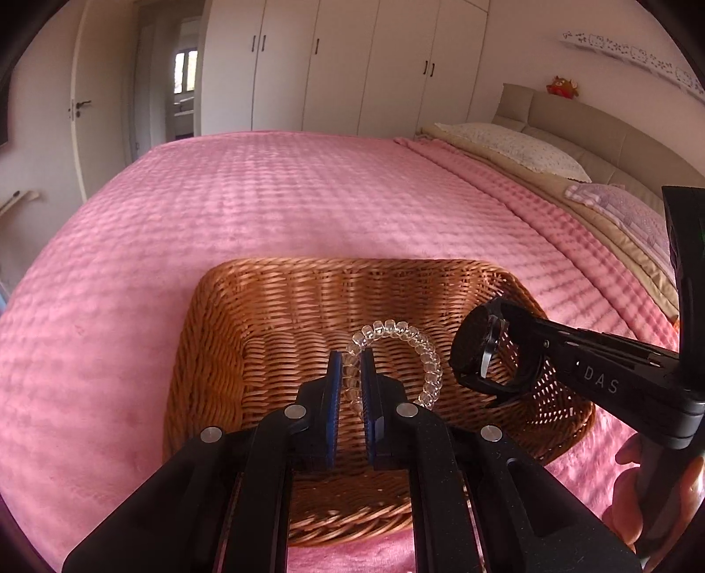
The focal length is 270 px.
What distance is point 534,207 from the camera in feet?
2.169

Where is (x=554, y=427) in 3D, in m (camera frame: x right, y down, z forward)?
(0.154, 0.104, 0.143)

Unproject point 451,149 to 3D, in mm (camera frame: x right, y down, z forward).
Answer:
(451, -646, 1057)

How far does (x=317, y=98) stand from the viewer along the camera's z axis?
1508 mm

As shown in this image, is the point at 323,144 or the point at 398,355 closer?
the point at 398,355

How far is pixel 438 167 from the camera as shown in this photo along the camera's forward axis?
86.5cm

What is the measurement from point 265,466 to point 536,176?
3.450 ft

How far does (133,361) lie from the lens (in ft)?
0.561

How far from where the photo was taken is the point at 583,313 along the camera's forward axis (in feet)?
1.106

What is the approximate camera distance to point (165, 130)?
2453 mm

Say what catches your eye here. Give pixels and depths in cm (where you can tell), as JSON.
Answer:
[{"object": "woven wicker basket", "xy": [229, 344], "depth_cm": 18.3}, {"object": "black wristwatch", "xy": [476, 347], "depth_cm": 14.4}, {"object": "clear spiral bracelet", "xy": [407, 357]}, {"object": "pink bedspread", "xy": [264, 198], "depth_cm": 43.1}]

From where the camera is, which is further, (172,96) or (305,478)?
(172,96)

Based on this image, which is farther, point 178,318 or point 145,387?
point 178,318

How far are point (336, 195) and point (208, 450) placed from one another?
1.554 feet

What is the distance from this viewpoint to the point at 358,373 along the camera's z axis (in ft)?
0.385

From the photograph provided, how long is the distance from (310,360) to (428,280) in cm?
12.7

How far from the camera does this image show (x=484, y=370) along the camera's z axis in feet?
0.438

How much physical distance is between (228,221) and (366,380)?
0.349 m
